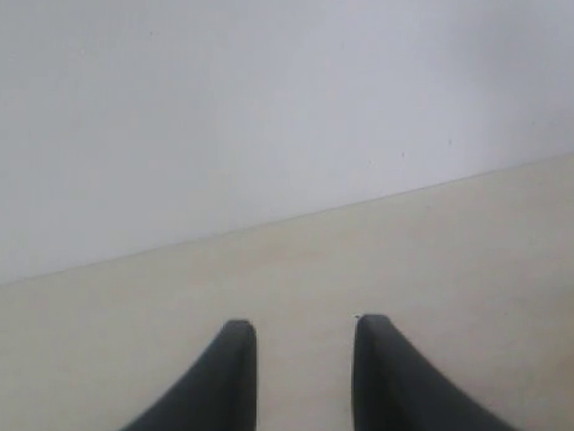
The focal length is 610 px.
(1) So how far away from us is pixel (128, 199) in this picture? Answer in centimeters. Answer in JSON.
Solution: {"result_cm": 73.2}
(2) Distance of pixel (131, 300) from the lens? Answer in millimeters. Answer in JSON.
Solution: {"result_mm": 638}
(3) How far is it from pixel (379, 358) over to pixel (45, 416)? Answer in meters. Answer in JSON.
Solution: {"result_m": 0.473}
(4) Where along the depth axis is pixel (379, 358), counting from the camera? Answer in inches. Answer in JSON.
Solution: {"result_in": 3.8}
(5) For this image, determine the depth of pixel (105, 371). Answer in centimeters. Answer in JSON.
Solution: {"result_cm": 53.3}
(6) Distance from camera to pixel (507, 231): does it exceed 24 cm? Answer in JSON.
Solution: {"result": true}
